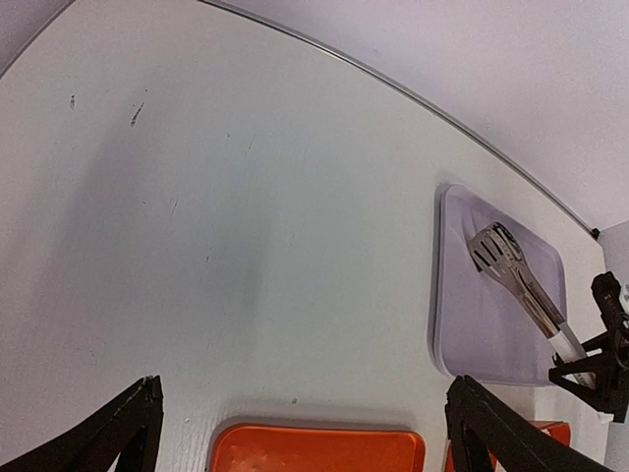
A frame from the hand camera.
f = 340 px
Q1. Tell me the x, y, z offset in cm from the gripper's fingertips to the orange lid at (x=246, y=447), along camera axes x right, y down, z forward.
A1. (-4.1, 9.9, 10.5)

